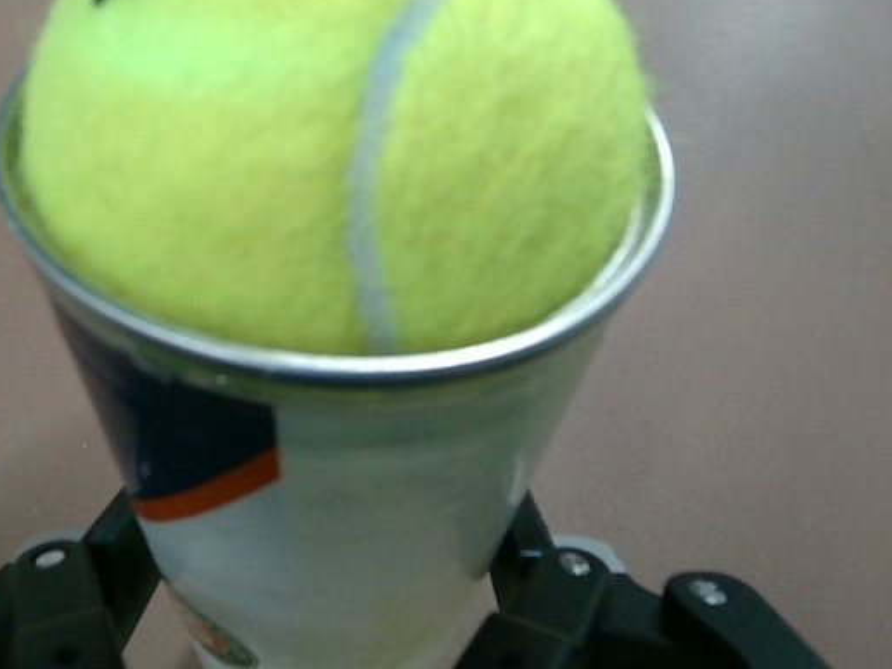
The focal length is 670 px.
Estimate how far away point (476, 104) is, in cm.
6.1
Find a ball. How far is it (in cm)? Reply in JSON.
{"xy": [332, 99], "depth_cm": 5.9}
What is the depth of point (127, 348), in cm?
6.2
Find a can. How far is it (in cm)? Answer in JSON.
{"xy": [332, 533], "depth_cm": 8.3}
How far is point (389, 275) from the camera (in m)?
0.062
